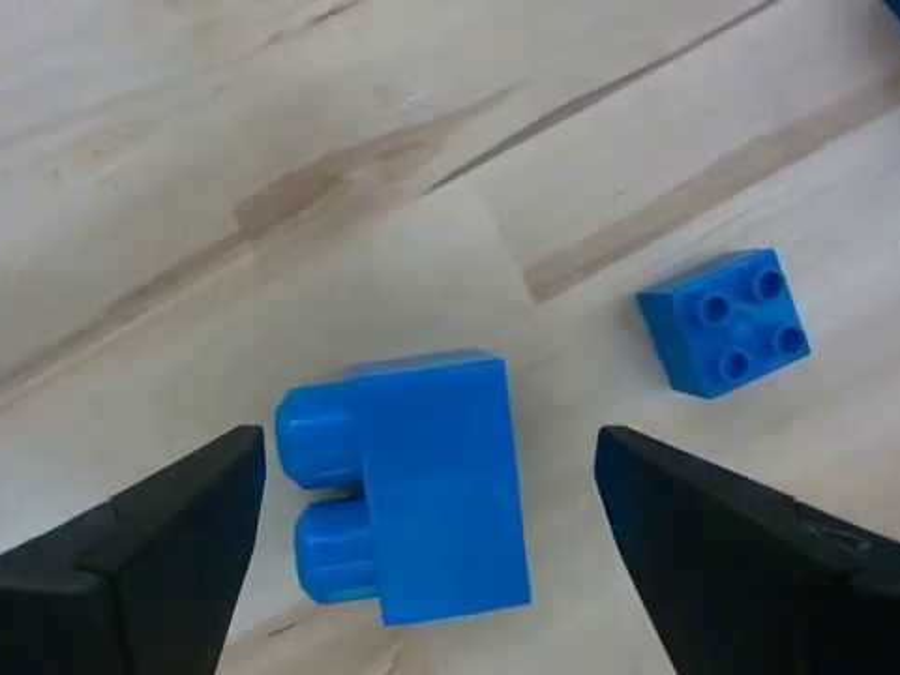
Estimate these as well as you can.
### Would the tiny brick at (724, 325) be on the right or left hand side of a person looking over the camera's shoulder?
Right

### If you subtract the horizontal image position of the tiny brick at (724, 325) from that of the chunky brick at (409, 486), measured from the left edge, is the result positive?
No

